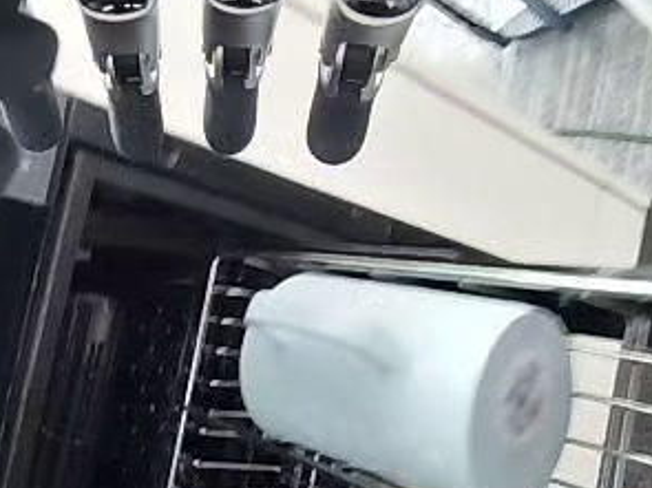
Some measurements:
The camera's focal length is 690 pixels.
So which is further, the point at (40, 109) or the point at (264, 228)?
The point at (264, 228)

Not the pixel distance, the real one: how far is the point at (451, 27) from the point at (469, 197)?
0.520 meters

Work out how far the point at (451, 27) is from the camera's viewpoint.
0.910 meters

Give me the range from the camera to the point at (507, 36).
0.852 meters

If you measured straight from the point at (264, 228) to the point at (507, 36) with a ruler, what would you get?
0.609 meters

Estimate how far from the lens the point at (334, 98) is.
0.161 meters

What's the depth to the point at (40, 162)?
0.245 meters

How far away from the viewer does the point at (469, 197) sit?
0.453 meters

